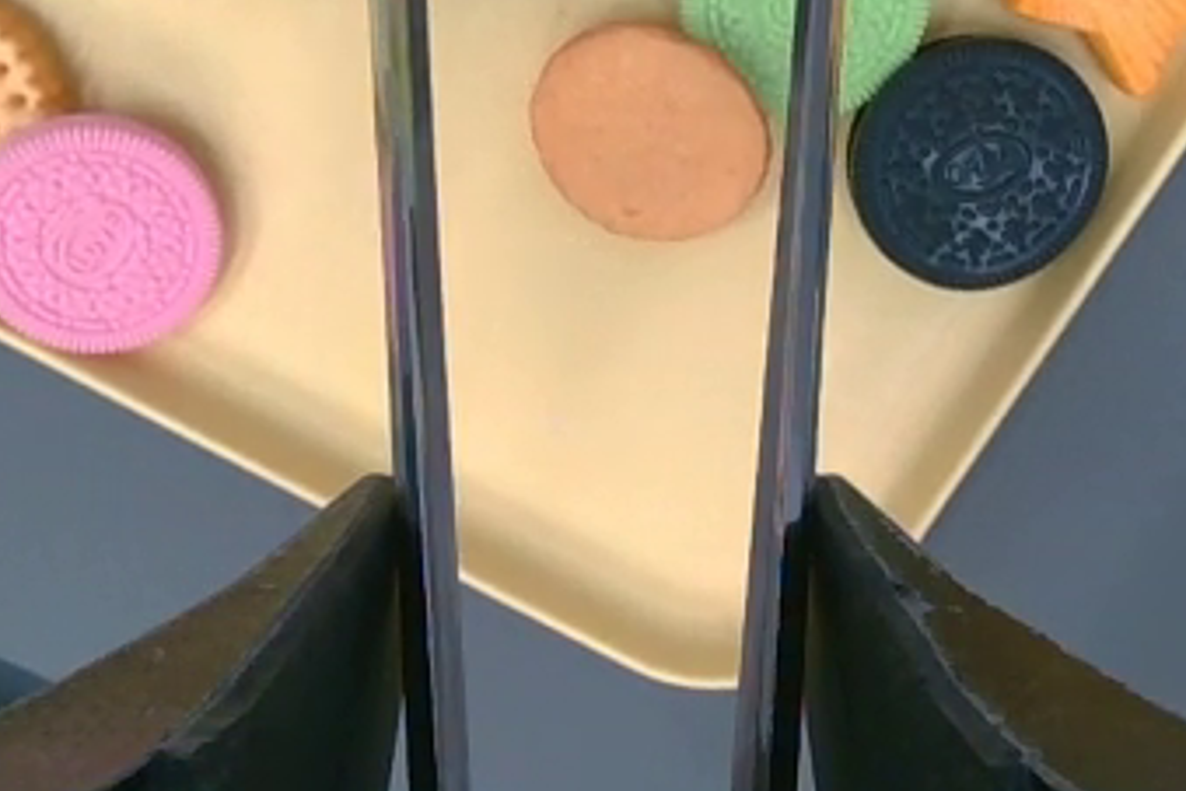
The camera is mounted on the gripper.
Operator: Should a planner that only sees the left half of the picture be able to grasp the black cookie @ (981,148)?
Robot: no
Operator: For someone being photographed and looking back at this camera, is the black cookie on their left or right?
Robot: left
